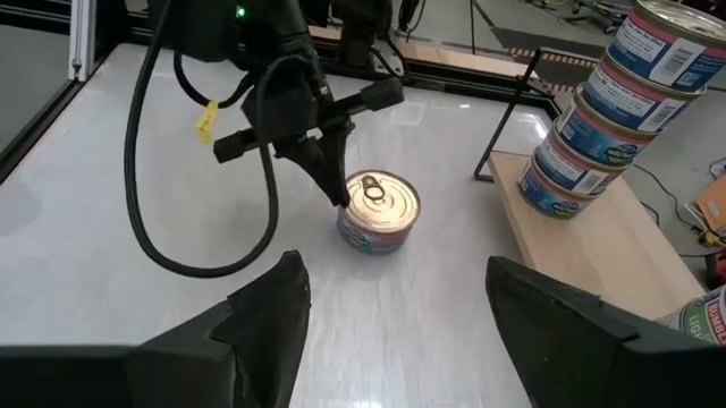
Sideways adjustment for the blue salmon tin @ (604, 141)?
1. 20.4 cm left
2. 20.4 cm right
2.
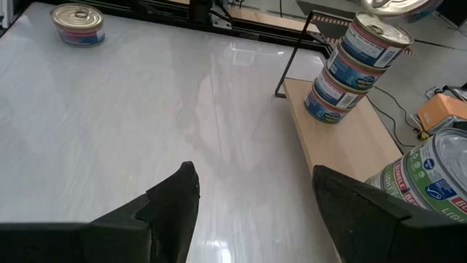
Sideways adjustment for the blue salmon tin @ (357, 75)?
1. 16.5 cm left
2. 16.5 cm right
2.
